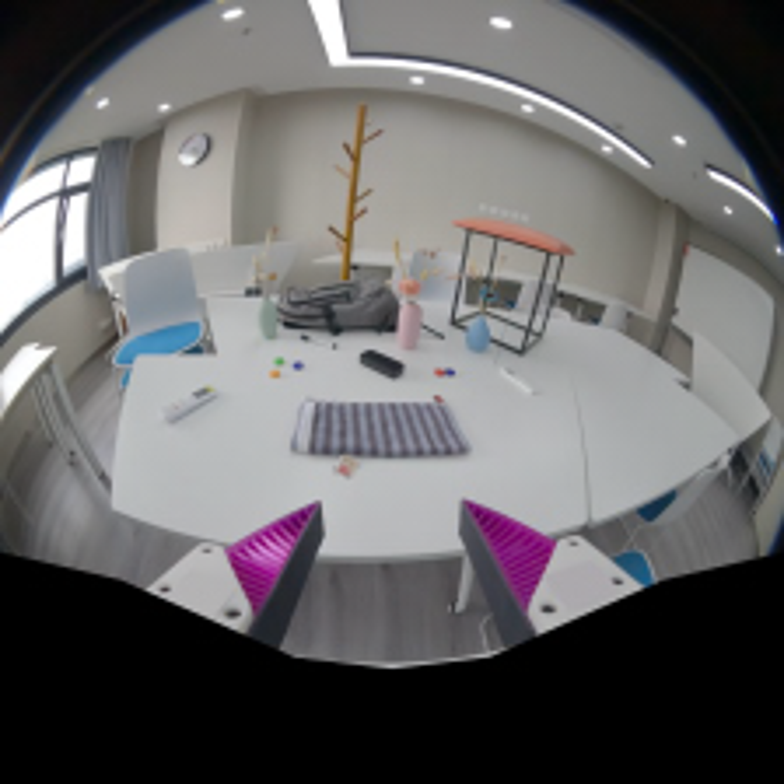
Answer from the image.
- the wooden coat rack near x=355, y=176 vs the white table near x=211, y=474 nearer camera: white table
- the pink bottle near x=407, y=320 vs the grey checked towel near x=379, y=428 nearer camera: grey checked towel
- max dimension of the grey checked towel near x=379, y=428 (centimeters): 35.1
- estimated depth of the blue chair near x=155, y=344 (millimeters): 998
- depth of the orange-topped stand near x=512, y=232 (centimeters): 89.3
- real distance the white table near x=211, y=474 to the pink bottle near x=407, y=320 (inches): 28.5
